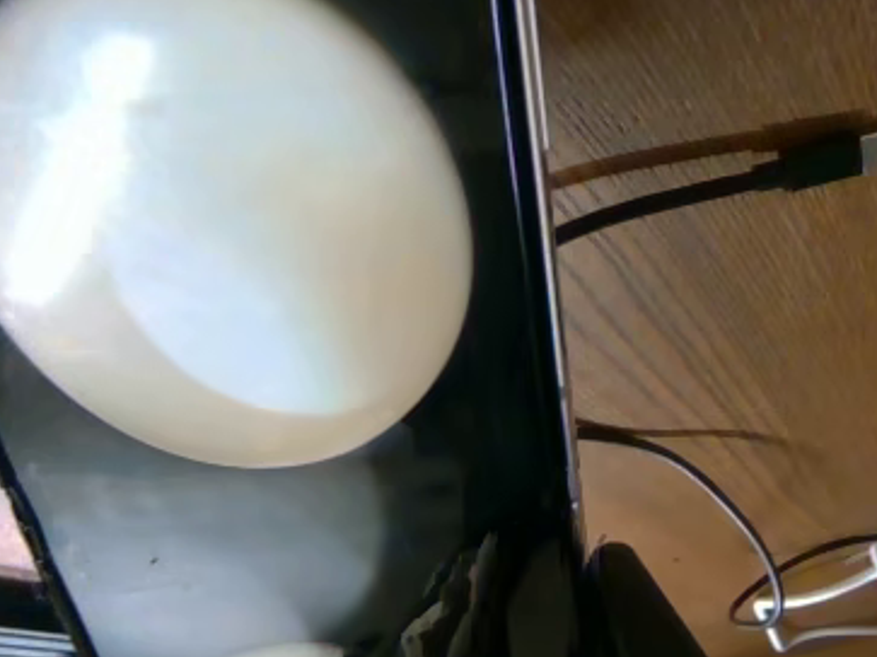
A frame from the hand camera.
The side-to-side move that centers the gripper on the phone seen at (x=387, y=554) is 2 cm left.
